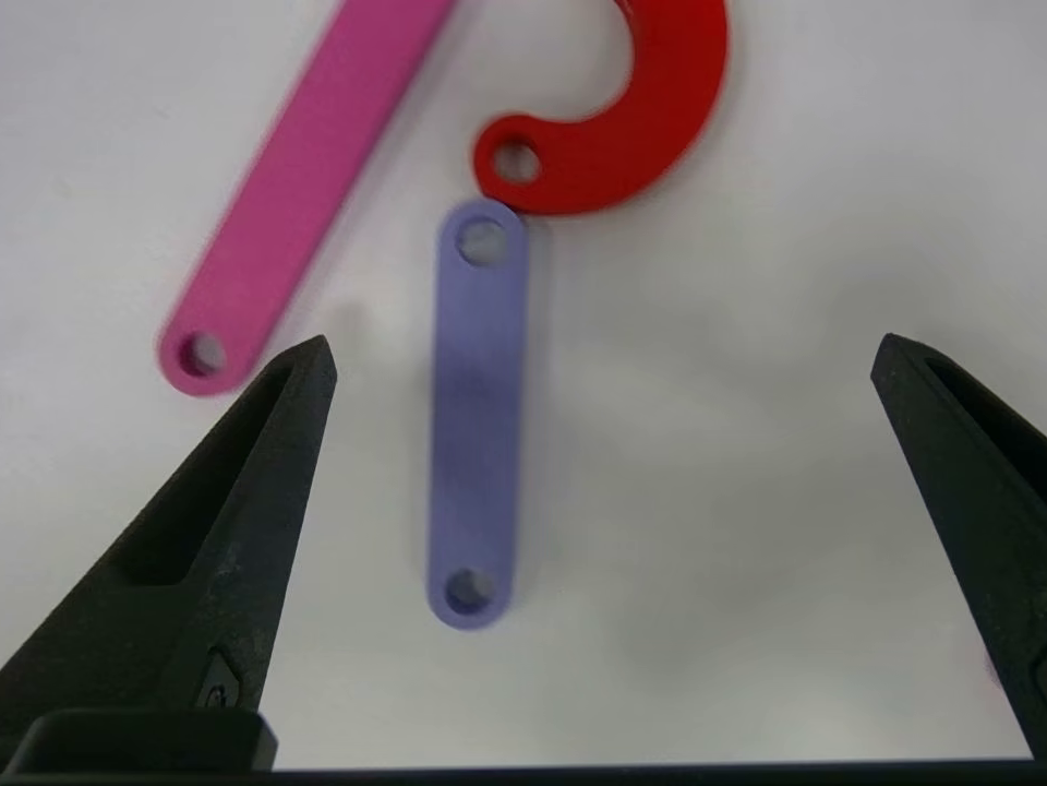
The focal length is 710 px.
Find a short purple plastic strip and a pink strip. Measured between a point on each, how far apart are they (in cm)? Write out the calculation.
Short purple plastic strip: pixel (483, 247), depth ≈ 14.5 cm
Pink strip: pixel (221, 312), depth ≈ 14.0 cm
Offset in the image plane ≈ 5.4 cm
Depth offset = 14.5 − 14.0 = 0.5 cm
Total distance = √(offset in the image plane² + depth offset²) = √(5.4² + 0.5²) = 5.4 cm
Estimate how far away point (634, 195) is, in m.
0.143
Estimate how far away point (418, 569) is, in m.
0.150
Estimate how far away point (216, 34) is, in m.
0.142
